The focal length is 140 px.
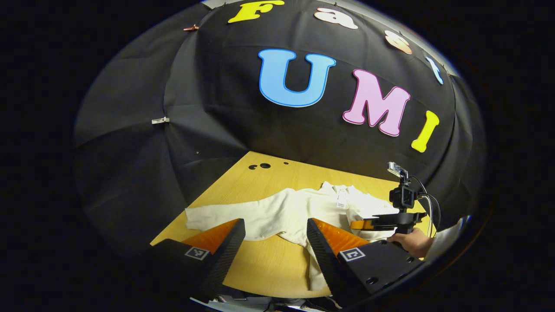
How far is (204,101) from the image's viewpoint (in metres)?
0.608

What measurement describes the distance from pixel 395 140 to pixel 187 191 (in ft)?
4.066

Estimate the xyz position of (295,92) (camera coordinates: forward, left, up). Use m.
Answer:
(0.530, -0.080, 0.323)

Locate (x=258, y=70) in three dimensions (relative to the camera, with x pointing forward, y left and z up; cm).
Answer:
(49.3, 8.0, 44.3)

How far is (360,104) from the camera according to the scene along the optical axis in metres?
0.506

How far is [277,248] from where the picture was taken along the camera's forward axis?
11.00 inches

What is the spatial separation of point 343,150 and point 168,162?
3.072 ft

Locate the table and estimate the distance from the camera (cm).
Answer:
[268, 260], 24.2 cm

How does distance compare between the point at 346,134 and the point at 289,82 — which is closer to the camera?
the point at 289,82

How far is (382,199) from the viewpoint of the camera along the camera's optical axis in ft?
1.687

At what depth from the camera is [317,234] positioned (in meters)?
0.110

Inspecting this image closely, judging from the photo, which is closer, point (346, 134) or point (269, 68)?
point (269, 68)

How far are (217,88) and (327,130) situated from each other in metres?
0.595

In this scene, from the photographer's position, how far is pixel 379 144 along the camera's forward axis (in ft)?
1.963

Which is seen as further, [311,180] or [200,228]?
[311,180]

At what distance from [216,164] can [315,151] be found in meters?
0.565

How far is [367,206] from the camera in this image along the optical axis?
0.456 meters

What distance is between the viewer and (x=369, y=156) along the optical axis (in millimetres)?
651

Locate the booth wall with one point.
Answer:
(129, 130)
